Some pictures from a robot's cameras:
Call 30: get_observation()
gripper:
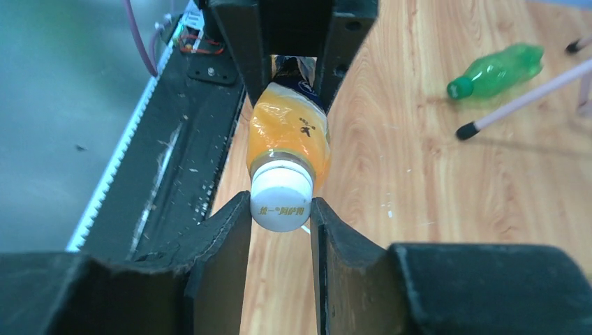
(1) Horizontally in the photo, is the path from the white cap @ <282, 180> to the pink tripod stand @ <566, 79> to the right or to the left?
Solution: right
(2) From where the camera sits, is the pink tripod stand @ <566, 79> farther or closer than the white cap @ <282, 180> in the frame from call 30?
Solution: farther
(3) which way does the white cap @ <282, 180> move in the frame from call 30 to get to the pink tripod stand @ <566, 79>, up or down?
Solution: up
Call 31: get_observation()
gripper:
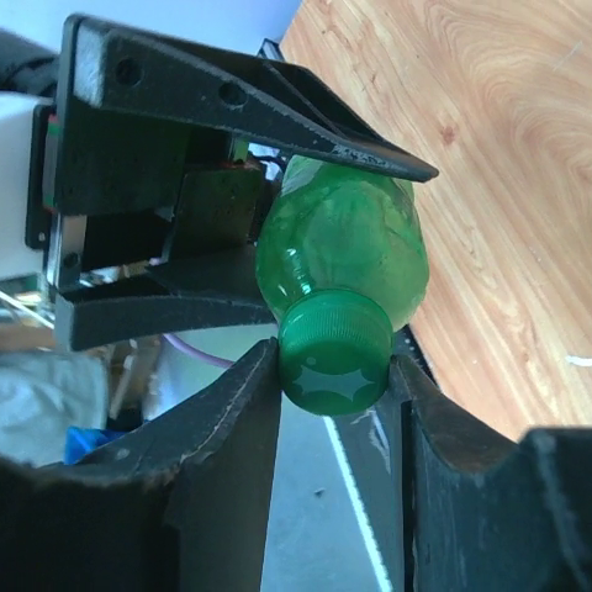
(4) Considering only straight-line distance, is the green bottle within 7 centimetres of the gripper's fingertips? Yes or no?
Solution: Yes.
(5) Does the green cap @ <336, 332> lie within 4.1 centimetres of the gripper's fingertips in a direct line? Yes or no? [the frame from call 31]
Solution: Yes.
